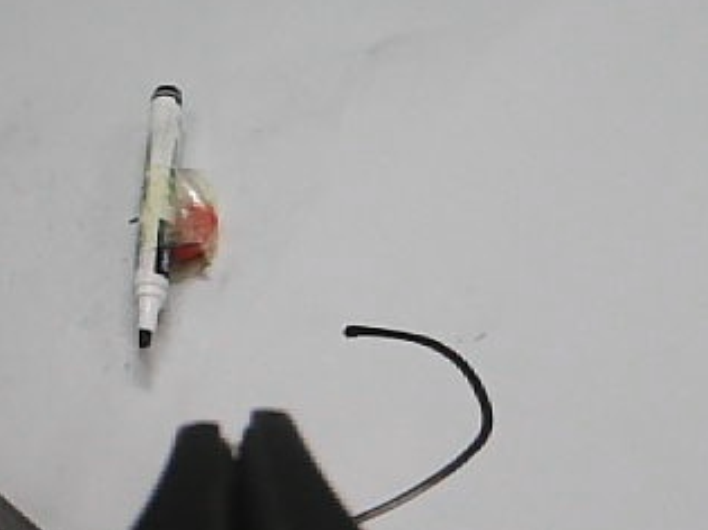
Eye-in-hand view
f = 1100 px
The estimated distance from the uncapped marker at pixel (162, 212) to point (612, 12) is 20cm.
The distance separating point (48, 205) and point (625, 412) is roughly 29cm.
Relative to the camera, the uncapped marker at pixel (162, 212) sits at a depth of 46cm.
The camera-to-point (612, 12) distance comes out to 45cm.
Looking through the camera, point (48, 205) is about 52cm away.
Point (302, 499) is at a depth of 10cm.
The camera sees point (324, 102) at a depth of 49cm.
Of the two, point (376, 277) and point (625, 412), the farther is point (376, 277).
